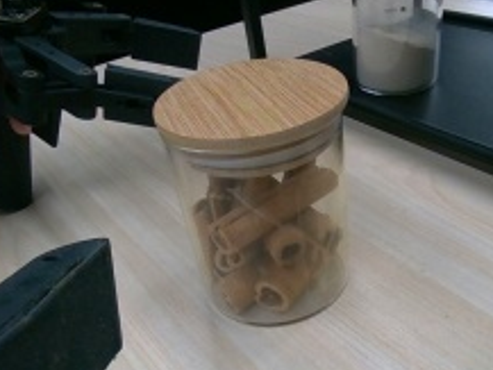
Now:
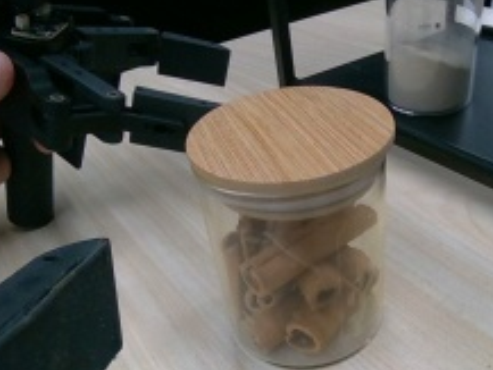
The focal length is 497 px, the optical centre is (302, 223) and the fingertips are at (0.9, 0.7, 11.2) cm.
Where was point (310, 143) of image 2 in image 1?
[268, 105]
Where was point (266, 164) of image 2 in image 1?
[227, 124]
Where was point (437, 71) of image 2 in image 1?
[403, 52]
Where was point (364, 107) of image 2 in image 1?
[321, 74]
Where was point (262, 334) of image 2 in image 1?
[233, 294]
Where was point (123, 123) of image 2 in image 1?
[96, 98]
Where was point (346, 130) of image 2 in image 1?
[302, 93]
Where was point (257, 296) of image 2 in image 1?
[226, 255]
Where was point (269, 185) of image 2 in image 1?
[229, 140]
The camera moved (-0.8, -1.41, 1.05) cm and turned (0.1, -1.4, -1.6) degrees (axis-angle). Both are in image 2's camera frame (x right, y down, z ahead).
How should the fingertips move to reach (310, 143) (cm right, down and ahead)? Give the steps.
Match in image 1: (268, 105)
Lens distortion: small
With the camera's turn undone = (268, 105) rotated by (-0.1, 1.4, 1.6) degrees = (283, 105)
Parallax in y = 105 - 143 = -38 px
Pixels from centre = 105 - 223 = -118 px
Depth = (focal length × move down - pixels from centre × move ahead) / parallax = (497 × (-1.41) - (-118) × 1.05) / (-38) = (-700.77 - (-123.9)) / (-38) = -576.87 / (-38) = 15.2 cm
Right of the camera = (x - centre x) × depth / focal length = (310 - 302) × 15.2 / 497 = 0.2 cm
Down from the camera = (y - centre y) × depth / focal length = (143 - 223) × 15.2 / 497 = -2.4 cm
Offset = (right, down, depth) - fingertips = (0.2, -2.4, 15.2) - (0.9, 0.7, 11.2) = (-0.7, -3.1, 4.0) cm
Would the fingertips close on that exact spot? no
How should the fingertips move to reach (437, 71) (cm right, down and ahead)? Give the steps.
Match in image 1: (403, 52)
Lens distortion: small
With the camera's turn undone = (403, 52) rotated by (-0.1, 1.4, 1.6) degrees = (420, 55)
Parallax in x = 420 - 437 = -17 px
Pixels from centre = 420 - 302 = 118 px
Depth = (focal length × move right - pixels from centre × move ahead) / parallax = (497 × (-0.8) - 118 × 1.05) / (-17) = (-397.6 - 123.9) / (-17) = -521.5 / (-17) = 30.7 cm
Right of the camera = (x - centre x) × depth / focal length = (437 - 302) × 30.7 / 497 = 8.3 cm
Down from the camera = (y - centre y) × depth / focal length = (71 - 223) × 30.7 / 497 = -9.4 cm
Offset = (right, down, depth) - fingertips = (8.3, -9.4, 30.7) - (0.9, 0.7, 11.2) = (7.4, -10.1, 19.5) cm
Would the fingertips close on that exact spot? no
